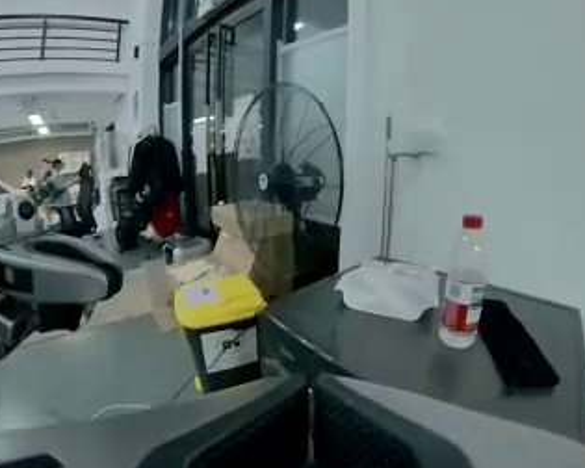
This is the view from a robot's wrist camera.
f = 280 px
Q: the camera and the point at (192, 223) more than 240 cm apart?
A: Yes.
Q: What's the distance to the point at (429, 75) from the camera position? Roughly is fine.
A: About 90 cm from the camera.
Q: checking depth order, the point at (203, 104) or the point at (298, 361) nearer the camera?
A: The point at (298, 361) is closer.
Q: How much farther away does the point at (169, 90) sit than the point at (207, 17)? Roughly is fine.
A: Roughly 137 cm farther from the camera.
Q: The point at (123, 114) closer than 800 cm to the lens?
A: Yes.
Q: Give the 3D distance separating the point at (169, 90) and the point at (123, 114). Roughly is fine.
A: That's roughly 155 cm.
